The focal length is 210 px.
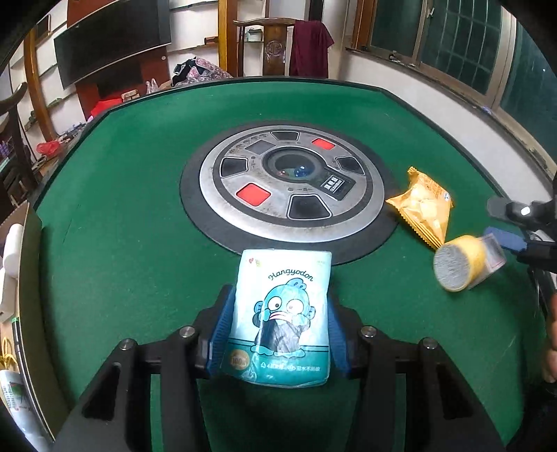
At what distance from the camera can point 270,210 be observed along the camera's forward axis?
0.174 metres

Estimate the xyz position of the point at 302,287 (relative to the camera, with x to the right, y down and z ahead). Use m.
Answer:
(0.012, 0.026, 0.103)

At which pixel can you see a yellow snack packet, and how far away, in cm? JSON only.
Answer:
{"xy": [423, 205], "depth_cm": 15.4}

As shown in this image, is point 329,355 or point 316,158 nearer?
point 329,355

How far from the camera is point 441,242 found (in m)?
0.148

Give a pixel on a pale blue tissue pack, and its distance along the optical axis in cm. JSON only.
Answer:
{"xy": [279, 323], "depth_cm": 9.5}

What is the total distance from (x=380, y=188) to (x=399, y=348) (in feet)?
0.571

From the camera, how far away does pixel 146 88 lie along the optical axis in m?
1.413

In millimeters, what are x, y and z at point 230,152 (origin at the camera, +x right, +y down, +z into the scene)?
(-52, -93, 225)

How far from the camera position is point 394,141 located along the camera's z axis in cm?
28.1

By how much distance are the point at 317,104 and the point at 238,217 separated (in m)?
0.310

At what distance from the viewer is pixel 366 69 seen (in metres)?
1.276

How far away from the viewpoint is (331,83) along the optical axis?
1.559 ft

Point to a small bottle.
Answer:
(467,266)

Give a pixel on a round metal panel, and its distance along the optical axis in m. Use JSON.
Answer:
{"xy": [289, 184], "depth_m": 0.194}

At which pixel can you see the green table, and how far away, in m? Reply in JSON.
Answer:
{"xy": [122, 243], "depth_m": 0.148}

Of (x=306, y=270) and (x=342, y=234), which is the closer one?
(x=306, y=270)

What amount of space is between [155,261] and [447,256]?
0.746 feet

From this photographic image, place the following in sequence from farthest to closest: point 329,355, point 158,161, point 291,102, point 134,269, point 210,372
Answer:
point 291,102
point 158,161
point 134,269
point 329,355
point 210,372

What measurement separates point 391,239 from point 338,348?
12.1 centimetres

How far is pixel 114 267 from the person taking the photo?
0.134m

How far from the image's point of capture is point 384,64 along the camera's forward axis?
1079mm
